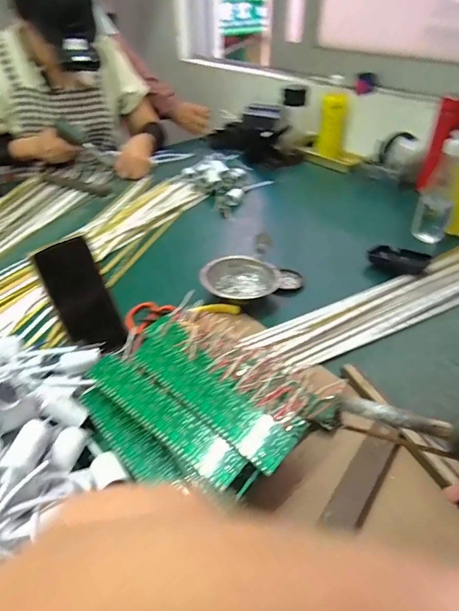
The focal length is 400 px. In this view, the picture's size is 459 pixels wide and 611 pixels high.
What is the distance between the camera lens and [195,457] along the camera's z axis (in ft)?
1.194

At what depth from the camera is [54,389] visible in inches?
19.05

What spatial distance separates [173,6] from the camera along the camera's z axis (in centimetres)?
134.9

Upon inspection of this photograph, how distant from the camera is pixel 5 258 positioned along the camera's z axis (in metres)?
0.775

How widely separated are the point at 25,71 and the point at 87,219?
1.539 ft

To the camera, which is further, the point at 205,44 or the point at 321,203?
the point at 205,44

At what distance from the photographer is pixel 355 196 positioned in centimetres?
99.6

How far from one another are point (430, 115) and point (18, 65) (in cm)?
98.3

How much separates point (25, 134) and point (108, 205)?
313mm

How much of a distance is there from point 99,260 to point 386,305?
504mm

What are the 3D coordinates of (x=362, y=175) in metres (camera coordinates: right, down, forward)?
(0.320, -0.313, 0.967)

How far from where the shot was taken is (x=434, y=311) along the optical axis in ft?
2.021

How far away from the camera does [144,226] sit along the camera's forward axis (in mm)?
835

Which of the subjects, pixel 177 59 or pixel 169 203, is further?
pixel 177 59

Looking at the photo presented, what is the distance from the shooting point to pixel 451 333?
1.873 feet

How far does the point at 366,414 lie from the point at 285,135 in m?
0.942

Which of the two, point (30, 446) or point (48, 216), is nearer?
point (30, 446)

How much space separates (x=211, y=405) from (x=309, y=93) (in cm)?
90.4

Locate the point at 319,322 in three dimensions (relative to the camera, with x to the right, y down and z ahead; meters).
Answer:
(0.137, 0.026, 0.615)

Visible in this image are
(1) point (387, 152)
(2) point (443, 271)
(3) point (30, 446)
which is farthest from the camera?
(1) point (387, 152)

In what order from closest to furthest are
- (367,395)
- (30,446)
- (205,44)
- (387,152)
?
(30,446) < (367,395) < (387,152) < (205,44)

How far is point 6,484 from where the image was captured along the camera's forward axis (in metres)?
0.334

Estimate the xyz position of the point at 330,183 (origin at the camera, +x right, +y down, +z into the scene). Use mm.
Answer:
(254, -306, 1011)
